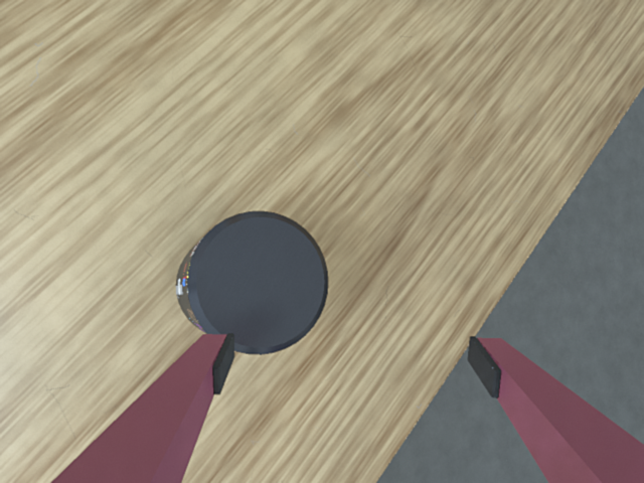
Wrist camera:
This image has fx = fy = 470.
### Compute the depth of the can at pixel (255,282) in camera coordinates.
23 cm

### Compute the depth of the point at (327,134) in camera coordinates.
38 cm

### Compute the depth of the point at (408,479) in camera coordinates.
131 cm

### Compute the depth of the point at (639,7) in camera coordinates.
53 cm

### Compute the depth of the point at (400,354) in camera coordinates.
38 cm

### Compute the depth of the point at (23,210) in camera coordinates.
30 cm

